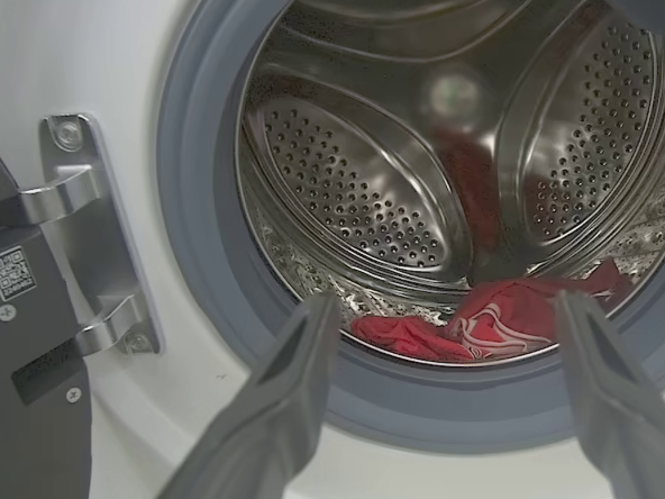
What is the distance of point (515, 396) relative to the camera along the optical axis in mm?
376

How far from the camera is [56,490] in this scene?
1.018ft

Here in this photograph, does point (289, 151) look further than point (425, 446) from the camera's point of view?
Yes

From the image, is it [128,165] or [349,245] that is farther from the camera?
[349,245]

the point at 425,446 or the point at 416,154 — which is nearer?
the point at 425,446

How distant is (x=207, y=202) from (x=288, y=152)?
1.357 feet

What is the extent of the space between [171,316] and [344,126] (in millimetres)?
396

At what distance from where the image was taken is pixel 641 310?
1.157 ft

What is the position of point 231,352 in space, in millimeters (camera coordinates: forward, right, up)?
(364, -61, -65)

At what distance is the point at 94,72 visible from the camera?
303 millimetres

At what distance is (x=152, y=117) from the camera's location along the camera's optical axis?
1.011ft

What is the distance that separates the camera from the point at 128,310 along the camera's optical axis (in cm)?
34.7

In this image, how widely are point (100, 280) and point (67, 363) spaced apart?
0.054 m

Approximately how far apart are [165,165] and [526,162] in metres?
0.487

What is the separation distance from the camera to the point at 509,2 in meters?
0.589

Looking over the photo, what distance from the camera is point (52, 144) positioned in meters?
0.317

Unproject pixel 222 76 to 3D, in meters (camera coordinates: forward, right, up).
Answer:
(0.290, -0.052, 0.084)

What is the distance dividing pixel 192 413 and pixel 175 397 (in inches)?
0.61

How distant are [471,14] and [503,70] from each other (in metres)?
0.073

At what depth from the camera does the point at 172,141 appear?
309mm

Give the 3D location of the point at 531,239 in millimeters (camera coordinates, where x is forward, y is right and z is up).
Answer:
(711, 264, 14)
